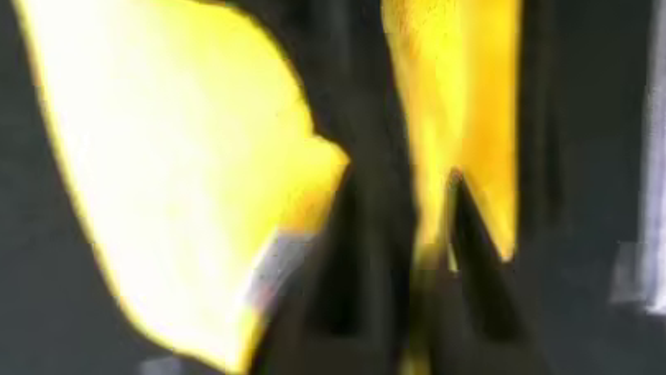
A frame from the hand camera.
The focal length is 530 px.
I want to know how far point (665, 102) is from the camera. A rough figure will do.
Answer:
18 cm.
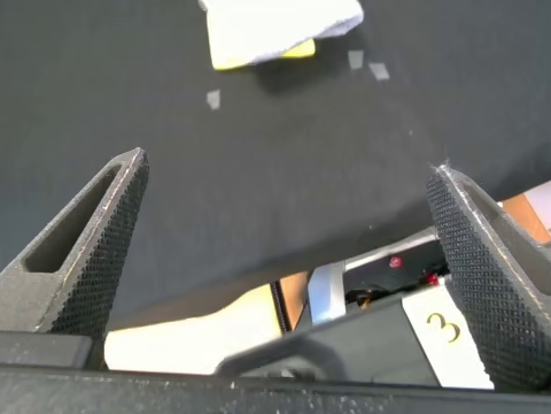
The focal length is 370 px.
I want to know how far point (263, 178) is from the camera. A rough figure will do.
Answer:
48 cm.
